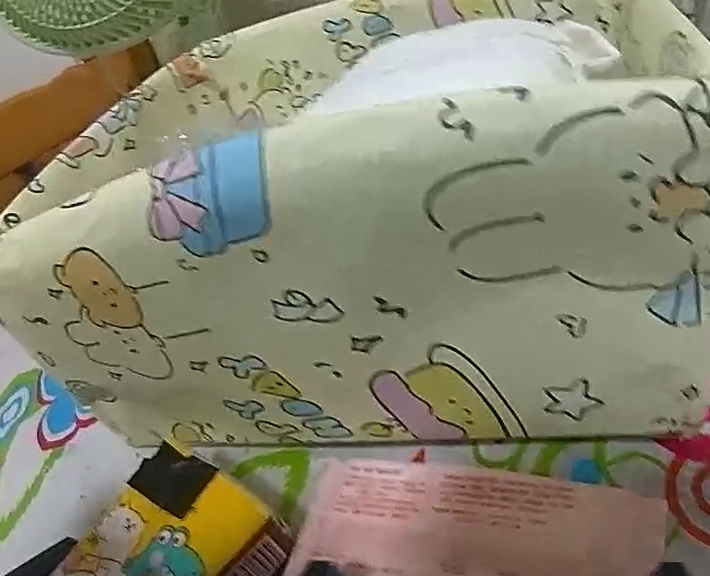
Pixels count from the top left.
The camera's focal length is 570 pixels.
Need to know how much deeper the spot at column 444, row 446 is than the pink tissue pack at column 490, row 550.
approximately 42 millimetres
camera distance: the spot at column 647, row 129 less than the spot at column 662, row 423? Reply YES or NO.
YES
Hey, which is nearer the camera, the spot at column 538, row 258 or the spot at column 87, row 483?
the spot at column 538, row 258
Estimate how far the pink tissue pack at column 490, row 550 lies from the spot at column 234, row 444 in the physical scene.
approximately 94 millimetres
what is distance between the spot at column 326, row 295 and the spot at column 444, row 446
approximately 64 millimetres
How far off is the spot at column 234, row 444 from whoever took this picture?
approximately 174 millimetres
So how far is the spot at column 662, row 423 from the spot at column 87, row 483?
approximately 203 millimetres
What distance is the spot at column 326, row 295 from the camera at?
approximately 115 millimetres
